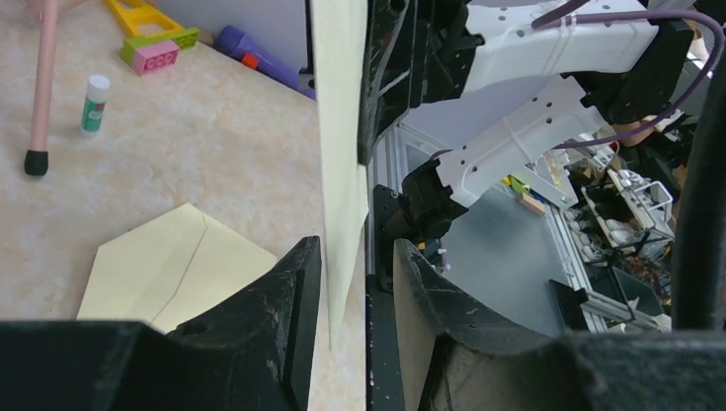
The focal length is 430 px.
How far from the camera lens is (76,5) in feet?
1.740

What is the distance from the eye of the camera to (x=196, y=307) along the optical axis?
0.447 meters

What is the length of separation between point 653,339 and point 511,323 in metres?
0.048

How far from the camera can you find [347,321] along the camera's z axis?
54.7cm

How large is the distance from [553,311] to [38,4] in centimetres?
93.3

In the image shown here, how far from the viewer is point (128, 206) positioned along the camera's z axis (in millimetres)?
463

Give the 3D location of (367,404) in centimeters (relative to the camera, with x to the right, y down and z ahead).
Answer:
(0.5, 23.1, 50.1)

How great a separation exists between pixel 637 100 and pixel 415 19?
32.3cm

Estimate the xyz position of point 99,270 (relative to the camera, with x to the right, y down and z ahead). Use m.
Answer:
(-0.255, 0.062, 0.405)

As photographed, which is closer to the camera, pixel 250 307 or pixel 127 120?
pixel 250 307

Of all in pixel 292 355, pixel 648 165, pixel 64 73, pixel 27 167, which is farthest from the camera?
pixel 648 165

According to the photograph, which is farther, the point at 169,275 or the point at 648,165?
the point at 648,165

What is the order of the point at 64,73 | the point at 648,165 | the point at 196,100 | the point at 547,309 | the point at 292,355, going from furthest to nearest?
1. the point at 648,165
2. the point at 547,309
3. the point at 196,100
4. the point at 64,73
5. the point at 292,355

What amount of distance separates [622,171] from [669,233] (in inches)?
20.11

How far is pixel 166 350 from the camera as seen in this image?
36 mm

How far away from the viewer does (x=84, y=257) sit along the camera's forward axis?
41.0 cm

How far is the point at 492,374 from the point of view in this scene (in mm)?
45

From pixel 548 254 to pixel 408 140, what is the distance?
0.399m

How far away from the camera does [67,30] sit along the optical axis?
0.549 m

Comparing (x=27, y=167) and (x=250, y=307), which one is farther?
(x=27, y=167)

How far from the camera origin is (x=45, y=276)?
0.383 metres

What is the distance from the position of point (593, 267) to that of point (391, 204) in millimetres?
2423

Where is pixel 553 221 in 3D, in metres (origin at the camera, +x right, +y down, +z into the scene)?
(0.462, 0.039, 1.043)
